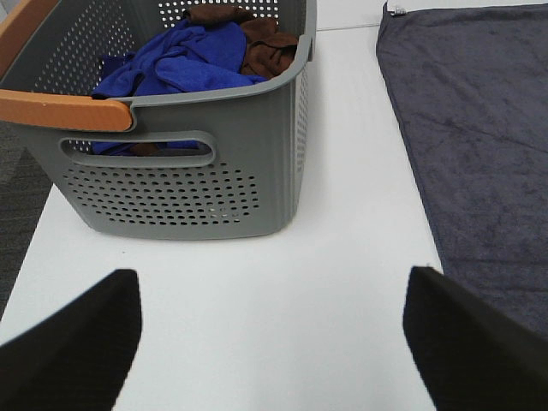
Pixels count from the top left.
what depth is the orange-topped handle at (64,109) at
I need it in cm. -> I'd estimate 29.0 cm.
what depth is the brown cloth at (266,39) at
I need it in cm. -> I'd estimate 57.3 cm.
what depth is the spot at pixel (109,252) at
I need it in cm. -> I'd estimate 43.7 cm.
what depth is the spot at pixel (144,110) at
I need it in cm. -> I'd estimate 29.1 cm.
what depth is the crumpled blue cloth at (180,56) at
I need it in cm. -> I'd estimate 52.8 cm.
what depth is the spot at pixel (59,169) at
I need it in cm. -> I'd estimate 36.6 cm.
